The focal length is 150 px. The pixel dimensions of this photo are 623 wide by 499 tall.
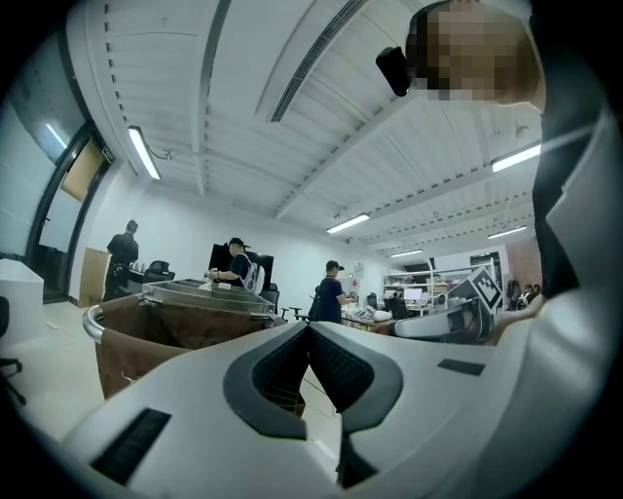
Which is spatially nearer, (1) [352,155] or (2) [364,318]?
(1) [352,155]

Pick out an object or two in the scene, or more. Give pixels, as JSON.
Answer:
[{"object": "cart rail", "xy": [93, 324]}]

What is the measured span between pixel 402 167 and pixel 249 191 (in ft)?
9.74

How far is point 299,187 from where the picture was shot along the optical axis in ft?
9.04

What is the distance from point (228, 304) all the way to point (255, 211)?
11.393ft

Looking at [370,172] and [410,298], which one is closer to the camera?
[370,172]

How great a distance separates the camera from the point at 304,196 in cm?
280.1

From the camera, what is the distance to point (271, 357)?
0.06m

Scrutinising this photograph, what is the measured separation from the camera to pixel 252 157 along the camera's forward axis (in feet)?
6.65

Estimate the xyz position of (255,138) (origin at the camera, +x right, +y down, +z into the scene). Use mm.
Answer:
(-755, -1526, 1682)

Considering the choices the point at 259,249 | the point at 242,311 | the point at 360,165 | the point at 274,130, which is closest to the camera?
the point at 242,311

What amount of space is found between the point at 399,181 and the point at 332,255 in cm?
279.1

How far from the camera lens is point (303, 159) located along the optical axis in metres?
2.07

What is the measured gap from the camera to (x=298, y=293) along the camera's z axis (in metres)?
3.65

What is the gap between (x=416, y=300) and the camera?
4035 mm

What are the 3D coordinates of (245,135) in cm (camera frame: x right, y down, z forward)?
(-88.2, -155.3, 162.4)

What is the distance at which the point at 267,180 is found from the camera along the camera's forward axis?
2608 mm

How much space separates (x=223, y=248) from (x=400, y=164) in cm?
331.2
